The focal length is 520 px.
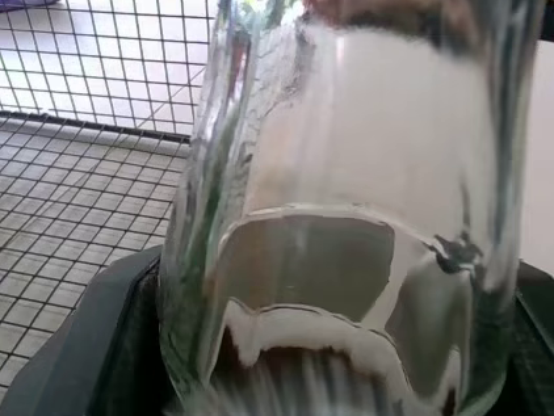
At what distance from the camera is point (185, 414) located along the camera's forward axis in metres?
0.064

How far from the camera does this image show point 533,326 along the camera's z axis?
6.8 centimetres

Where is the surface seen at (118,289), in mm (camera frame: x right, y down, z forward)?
(-22, 11, 71)

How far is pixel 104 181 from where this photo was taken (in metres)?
0.278

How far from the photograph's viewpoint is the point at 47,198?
0.266 meters

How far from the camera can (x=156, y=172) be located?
0.284 metres

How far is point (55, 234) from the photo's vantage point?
0.245 metres

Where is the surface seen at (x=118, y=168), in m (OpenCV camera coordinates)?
(-0.087, -0.022, 0.286)

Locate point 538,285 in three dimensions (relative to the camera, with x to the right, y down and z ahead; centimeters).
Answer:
(3.7, 1.1, 7.4)

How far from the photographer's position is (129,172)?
0.932ft

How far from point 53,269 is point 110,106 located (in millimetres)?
144

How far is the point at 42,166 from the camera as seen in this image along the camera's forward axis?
0.944 feet

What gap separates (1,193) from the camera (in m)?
0.268
